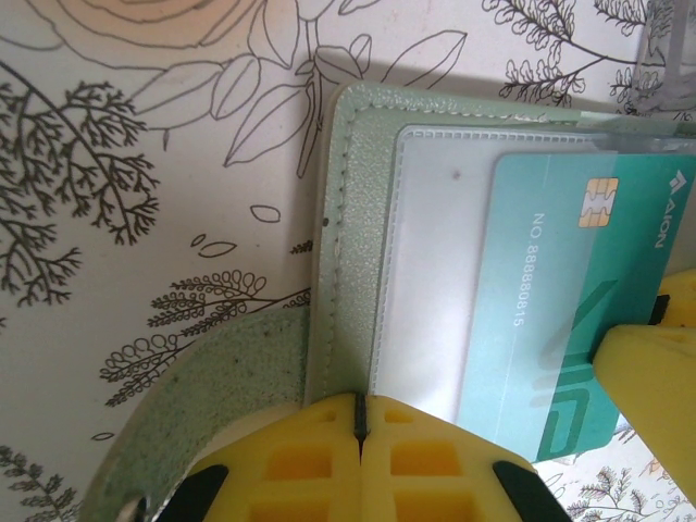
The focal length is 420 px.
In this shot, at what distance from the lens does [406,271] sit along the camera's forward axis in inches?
3.37

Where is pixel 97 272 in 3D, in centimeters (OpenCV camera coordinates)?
(-4.0, 0.2, 6.5)

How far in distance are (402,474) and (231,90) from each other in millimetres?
68

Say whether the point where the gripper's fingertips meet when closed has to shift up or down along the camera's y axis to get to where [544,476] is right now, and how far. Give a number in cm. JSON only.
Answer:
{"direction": "down", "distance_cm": 4.3}

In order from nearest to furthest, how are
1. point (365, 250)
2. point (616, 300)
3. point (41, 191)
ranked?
point (41, 191) → point (365, 250) → point (616, 300)

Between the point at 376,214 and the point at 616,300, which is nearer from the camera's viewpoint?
the point at 376,214

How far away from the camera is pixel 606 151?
0.313ft

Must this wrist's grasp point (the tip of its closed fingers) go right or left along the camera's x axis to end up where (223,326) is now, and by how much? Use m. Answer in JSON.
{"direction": "left", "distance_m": 0.025}

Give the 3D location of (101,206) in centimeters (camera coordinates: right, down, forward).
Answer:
(-3.7, -0.8, 6.3)

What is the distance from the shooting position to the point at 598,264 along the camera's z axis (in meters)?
0.10

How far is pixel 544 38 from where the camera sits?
3.41 inches

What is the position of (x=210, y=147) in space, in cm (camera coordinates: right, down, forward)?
(-2.2, -1.8, 6.6)

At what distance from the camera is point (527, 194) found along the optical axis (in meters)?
0.09

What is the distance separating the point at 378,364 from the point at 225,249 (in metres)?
0.04

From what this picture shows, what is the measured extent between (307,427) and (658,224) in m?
0.10

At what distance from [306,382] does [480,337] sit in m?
0.04

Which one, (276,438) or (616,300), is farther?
(616,300)

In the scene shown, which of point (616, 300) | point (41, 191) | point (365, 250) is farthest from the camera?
point (616, 300)

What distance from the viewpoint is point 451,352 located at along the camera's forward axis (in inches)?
3.87

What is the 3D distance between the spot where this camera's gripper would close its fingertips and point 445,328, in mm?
27

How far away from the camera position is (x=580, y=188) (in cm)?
9.5

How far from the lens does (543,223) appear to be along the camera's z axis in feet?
0.31

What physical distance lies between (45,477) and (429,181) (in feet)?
0.28

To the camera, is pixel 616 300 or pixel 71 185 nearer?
pixel 71 185

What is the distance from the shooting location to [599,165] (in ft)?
0.31

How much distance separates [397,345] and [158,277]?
0.05 m

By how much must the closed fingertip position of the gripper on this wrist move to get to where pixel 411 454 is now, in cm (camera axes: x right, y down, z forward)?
(0.8, -0.2, -2.3)
